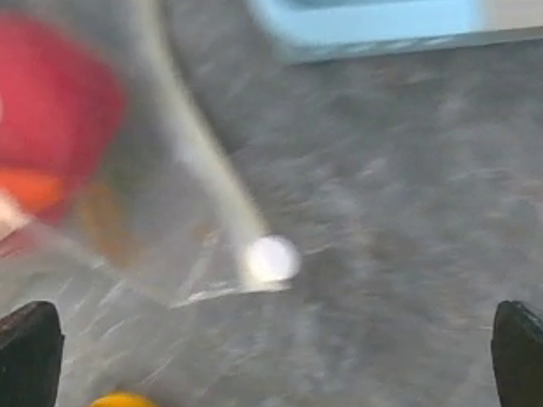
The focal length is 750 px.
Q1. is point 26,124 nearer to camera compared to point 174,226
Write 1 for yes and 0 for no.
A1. 1

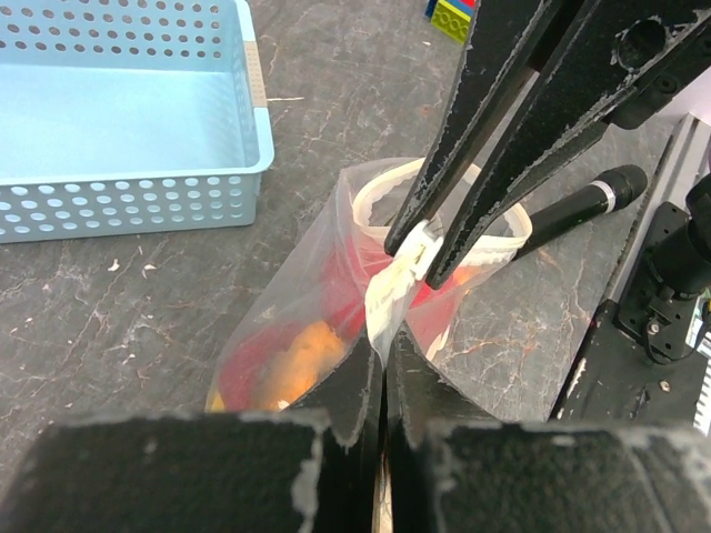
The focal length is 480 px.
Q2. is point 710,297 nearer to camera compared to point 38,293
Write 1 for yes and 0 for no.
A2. 0

